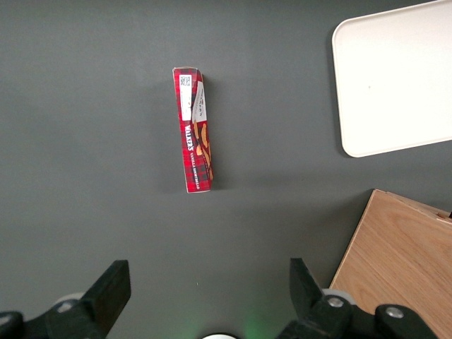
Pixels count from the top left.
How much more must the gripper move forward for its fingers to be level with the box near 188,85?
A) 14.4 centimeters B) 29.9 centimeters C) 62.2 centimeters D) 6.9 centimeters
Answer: B
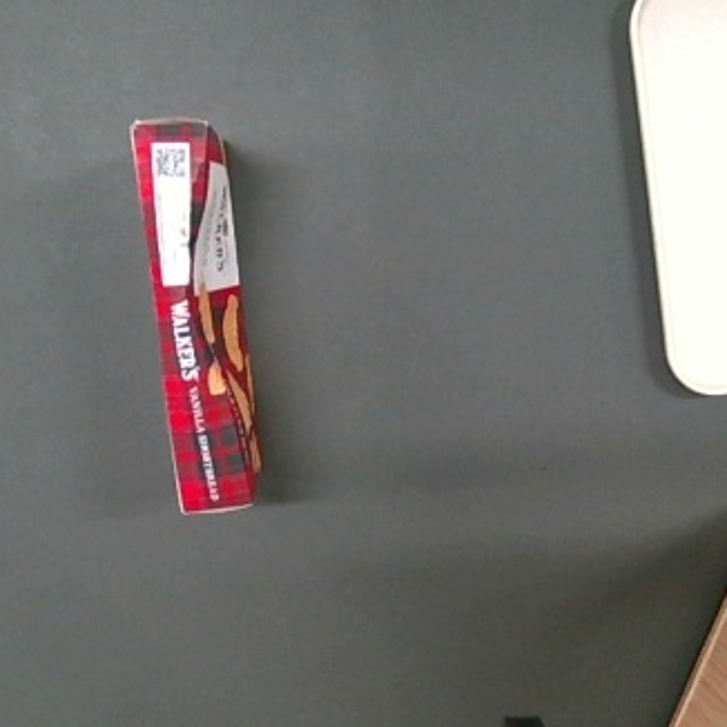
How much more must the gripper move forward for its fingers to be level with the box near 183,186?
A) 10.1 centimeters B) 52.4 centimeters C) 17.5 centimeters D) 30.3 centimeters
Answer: D
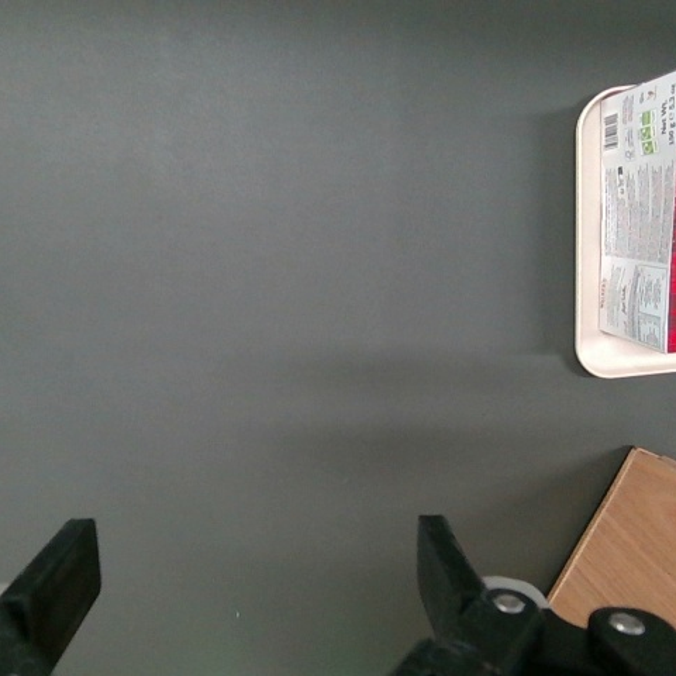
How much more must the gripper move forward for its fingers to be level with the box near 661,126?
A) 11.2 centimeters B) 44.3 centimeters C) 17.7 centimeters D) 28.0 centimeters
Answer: D
